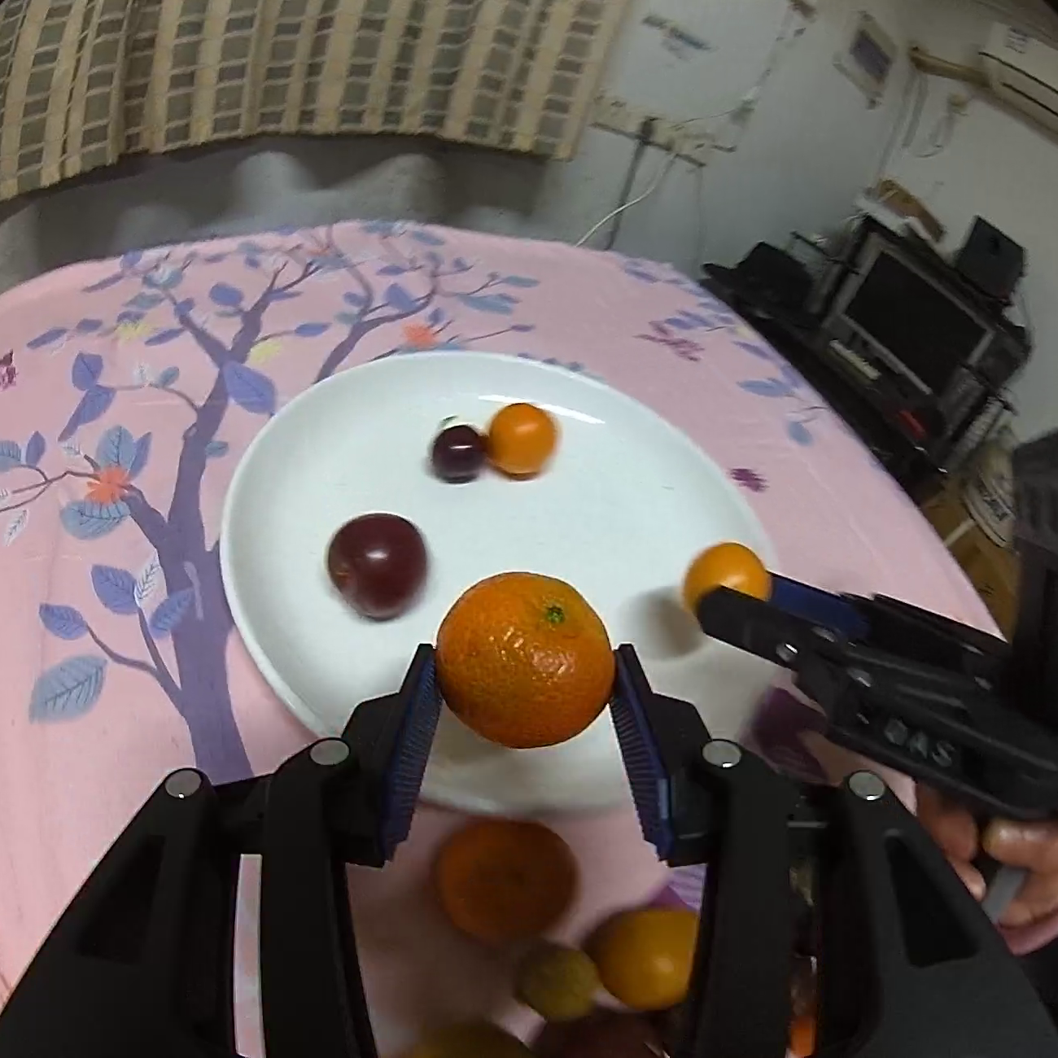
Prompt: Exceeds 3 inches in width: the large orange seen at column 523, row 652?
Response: No.

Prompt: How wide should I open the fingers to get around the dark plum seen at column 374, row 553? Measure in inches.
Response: 1.5 inches.

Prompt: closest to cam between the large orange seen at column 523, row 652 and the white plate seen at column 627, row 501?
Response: The large orange.

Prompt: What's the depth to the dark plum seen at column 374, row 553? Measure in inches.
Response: 6.8 inches.

